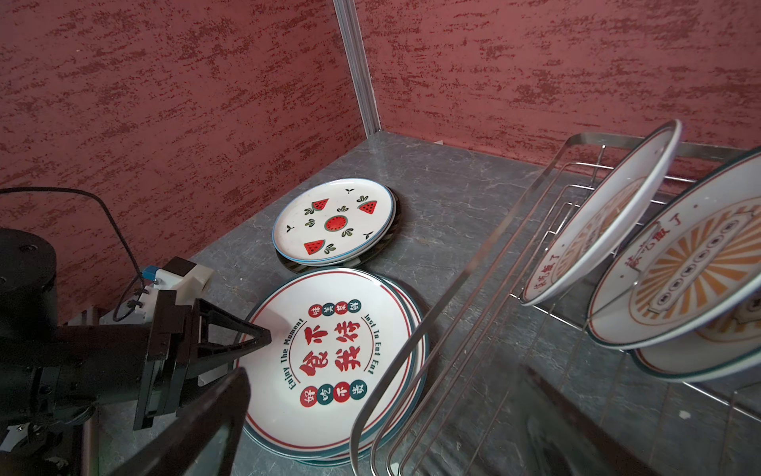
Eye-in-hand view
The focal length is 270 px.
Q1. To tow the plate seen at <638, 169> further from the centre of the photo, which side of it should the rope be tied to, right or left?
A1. right

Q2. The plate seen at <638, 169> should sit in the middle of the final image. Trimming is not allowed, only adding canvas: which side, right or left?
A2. right

